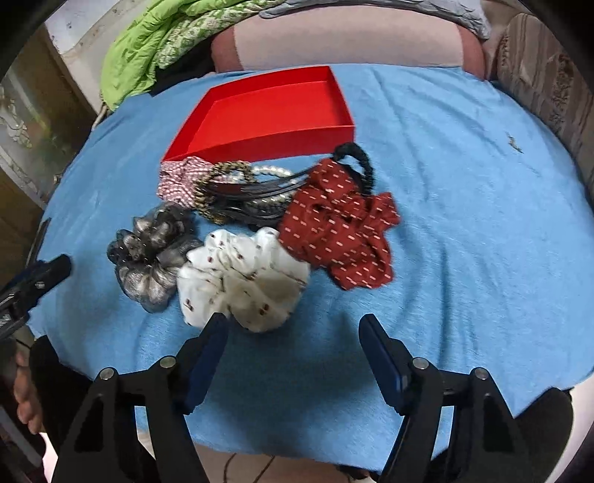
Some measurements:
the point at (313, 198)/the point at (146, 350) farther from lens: point at (146, 350)
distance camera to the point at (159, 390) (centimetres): 5.3
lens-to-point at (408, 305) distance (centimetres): 14.2
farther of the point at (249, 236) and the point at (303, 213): point at (249, 236)
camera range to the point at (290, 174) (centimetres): 21.8
